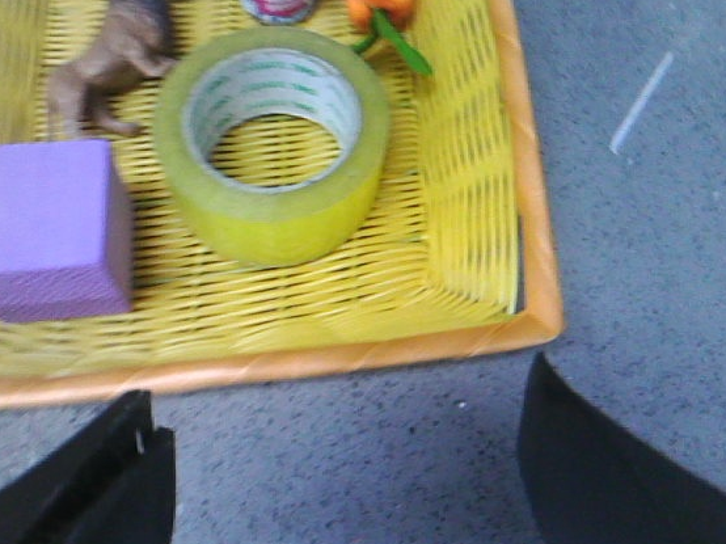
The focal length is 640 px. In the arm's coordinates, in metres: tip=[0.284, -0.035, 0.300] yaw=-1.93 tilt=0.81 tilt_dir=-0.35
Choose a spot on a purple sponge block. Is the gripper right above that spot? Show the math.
Purple sponge block: at (39, 220)
Where the gripper would land: (352, 516)
Error right in the picture ≈ -0.123 m
Error up in the picture ≈ 0.108 m
Picture right, in the arm's axes = (cos(yaw), sin(yaw)) = (cos(-1.93), sin(-1.93)) = (-0.352, -0.936)
Picture up, in the arm's axes = (-sin(yaw), cos(yaw)) = (0.936, -0.352)
Move = error right × picture right + error up × picture up = -0.123 × (-0.352, -0.936) + 0.108 × (0.936, -0.352) = (0.144, 0.077) m
Target = tip + move = (0.284, -0.035) + (0.144, 0.077) = (0.428, 0.042) m
Length of the move = √(0.144² + 0.077²) = 0.163 m
Lined up (within 0.02 m)? 0.163 ≥ 0.02, so no
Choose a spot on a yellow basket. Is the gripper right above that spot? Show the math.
Yellow basket: at (427, 283)
Where the gripper would land: (352, 516)
Error right in the picture ≈ 0.041 m
Error up in the picture ≈ 0.104 m
Picture right, in the arm's axes = (cos(yaw), sin(yaw)) = (cos(-1.93), sin(-1.93)) = (-0.352, -0.936)
Picture up, in the arm's axes = (-sin(yaw), cos(yaw)) = (0.936, -0.352)
Move = error right × picture right + error up × picture up = 0.041 × (-0.352, -0.936) + 0.104 × (0.936, -0.352) = (0.083, -0.075) m
Target = tip + move = (0.284, -0.035) + (0.083, -0.075) = (0.367, -0.110) m
Length of the move = √(0.083² + (-0.075)²) = 0.112 m
Lined up (within 0.02 m)? 0.112 ≥ 0.02, so no
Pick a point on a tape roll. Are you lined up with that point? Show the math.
Tape roll: at (249, 74)
Where the gripper would land: (352, 516)
Error right in the picture ≈ -0.046 m
Error up in the picture ≈ 0.204 m
Picture right, in the arm's axes = (cos(yaw), sin(yaw)) = (cos(-1.93), sin(-1.93)) = (-0.352, -0.936)
Picture up, in the arm's axes = (-sin(yaw), cos(yaw)) = (0.936, -0.352)
Move = error right × picture right + error up × picture up = -0.046 × (-0.352, -0.936) + 0.204 × (0.936, -0.352) = (0.207, -0.029) m
Target = tip + move = (0.284, -0.035) + (0.207, -0.029) = (0.491, -0.064) m
Length of the move = √(0.207² + (-0.029)²) = 0.209 m
Lined up (within 0.02 m)? 0.209 ≥ 0.02, so no
